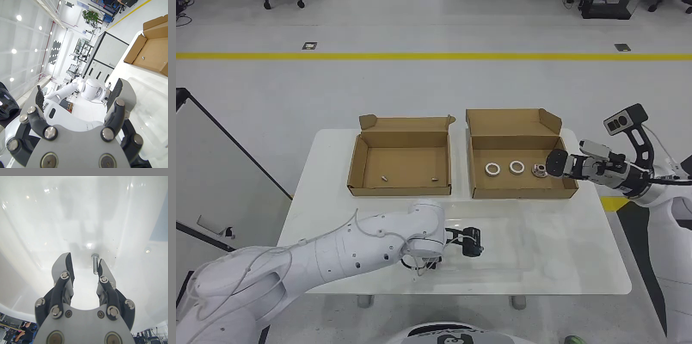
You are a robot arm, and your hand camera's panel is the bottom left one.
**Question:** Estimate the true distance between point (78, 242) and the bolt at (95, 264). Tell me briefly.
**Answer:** Around 1.8 inches, point to point.

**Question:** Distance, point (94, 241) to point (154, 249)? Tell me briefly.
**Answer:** 4.0 inches

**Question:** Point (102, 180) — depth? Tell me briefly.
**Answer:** Depth: 3.1 inches.

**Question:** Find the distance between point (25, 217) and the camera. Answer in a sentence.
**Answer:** The depth is 4.4 inches.

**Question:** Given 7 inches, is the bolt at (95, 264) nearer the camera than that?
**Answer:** Yes.

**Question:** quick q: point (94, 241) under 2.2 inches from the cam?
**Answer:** No.

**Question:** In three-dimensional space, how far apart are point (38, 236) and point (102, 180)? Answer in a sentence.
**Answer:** That's roughly 4.7 inches.

